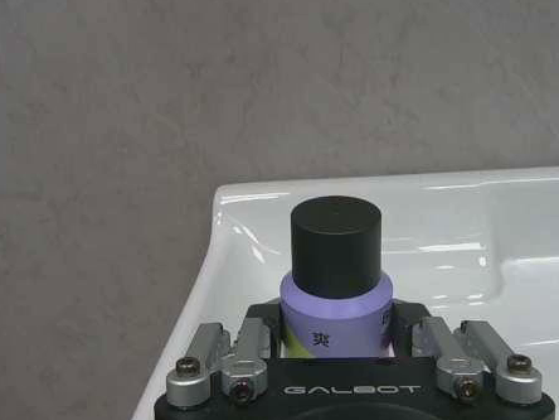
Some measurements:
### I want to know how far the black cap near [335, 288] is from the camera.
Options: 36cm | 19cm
19cm

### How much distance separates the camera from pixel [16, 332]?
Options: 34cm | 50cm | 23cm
50cm

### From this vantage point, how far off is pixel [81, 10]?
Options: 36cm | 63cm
36cm

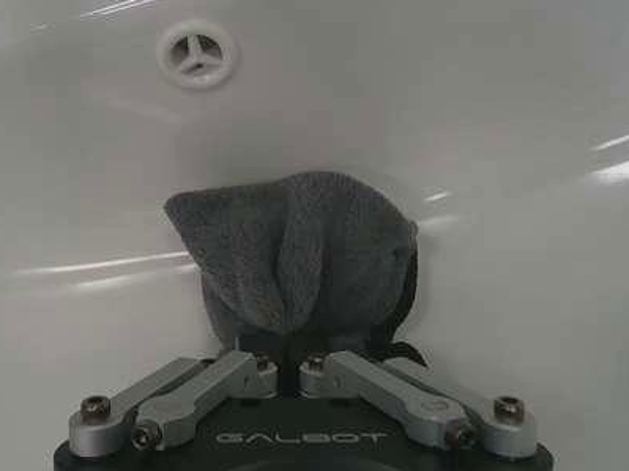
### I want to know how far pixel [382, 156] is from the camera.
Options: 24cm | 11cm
24cm

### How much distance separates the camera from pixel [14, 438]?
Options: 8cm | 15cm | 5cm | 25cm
25cm

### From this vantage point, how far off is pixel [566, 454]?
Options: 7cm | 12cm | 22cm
22cm

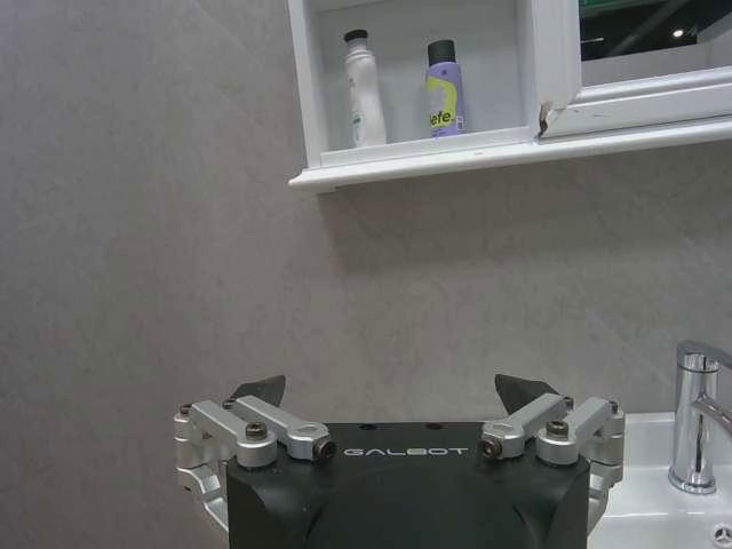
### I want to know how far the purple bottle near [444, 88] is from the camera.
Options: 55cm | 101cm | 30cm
55cm

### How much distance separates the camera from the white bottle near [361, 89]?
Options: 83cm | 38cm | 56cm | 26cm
56cm

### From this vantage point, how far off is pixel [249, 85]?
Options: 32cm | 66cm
66cm

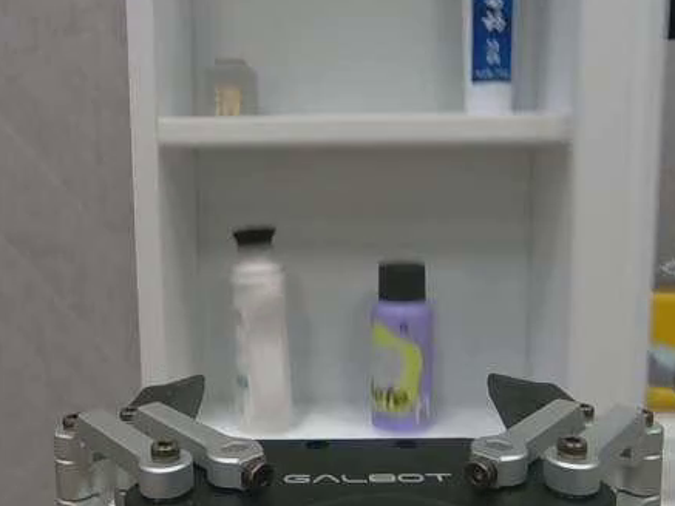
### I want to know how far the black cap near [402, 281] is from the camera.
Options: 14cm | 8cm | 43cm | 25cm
43cm

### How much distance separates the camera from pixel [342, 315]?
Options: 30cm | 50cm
50cm

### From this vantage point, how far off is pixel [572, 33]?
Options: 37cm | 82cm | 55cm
37cm

